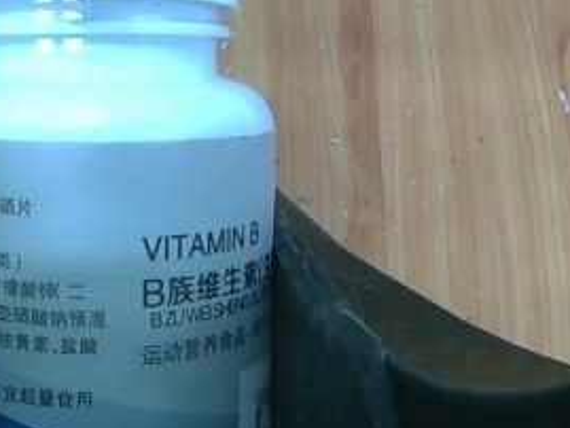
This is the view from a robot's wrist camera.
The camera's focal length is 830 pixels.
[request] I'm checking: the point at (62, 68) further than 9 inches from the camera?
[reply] no
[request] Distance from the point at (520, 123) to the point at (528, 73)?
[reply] approx. 0.9 inches
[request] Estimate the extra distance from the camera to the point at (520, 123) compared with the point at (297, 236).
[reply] approx. 9.4 inches
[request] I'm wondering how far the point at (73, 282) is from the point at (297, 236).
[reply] approx. 1.4 inches
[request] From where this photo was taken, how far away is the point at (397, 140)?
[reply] approx. 13.6 inches
